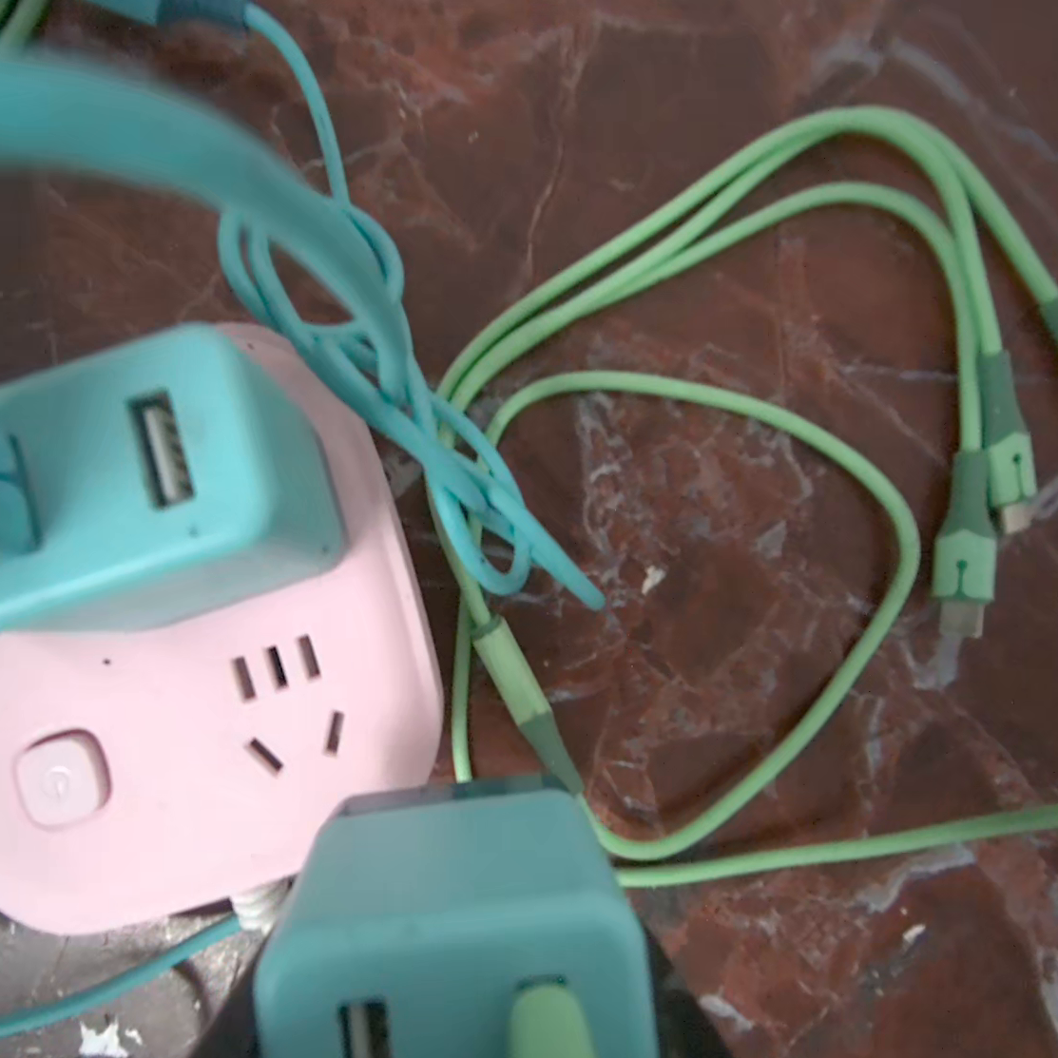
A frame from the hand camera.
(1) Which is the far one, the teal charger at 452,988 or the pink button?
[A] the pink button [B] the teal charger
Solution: A
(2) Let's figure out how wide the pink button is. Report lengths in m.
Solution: 0.016 m.
